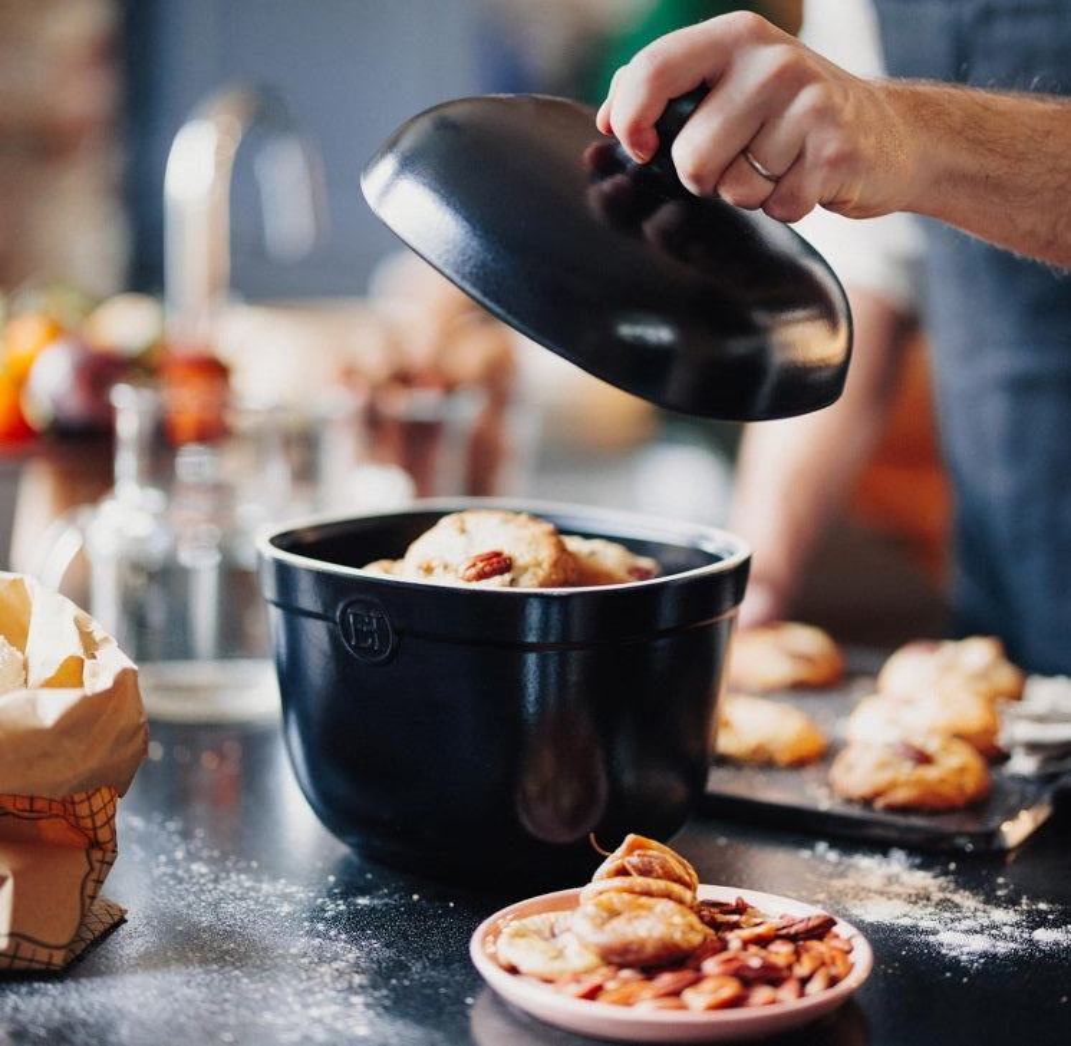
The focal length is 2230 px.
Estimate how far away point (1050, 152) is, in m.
1.154
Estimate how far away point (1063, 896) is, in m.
1.045
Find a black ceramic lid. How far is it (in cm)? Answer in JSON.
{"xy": [616, 258], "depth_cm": 93.5}
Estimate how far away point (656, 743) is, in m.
1.010
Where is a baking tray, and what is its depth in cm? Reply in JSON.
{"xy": [859, 818], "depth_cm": 111.3}
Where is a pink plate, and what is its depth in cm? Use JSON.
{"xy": [662, 1020], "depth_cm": 85.3}
